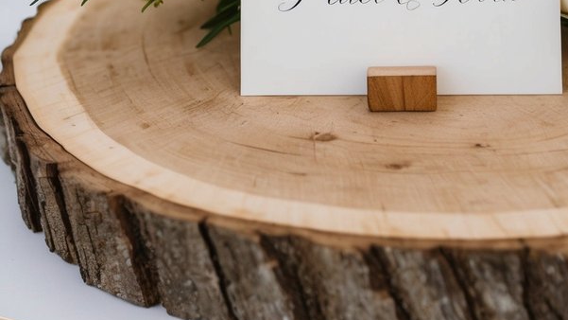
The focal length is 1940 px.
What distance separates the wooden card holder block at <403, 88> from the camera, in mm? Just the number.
770
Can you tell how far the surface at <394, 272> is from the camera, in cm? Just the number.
69.5
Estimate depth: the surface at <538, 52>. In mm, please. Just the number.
781
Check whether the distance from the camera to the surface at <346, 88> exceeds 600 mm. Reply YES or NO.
YES
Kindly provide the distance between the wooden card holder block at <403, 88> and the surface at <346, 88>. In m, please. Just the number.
0.029
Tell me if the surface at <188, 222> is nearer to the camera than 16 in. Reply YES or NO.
NO
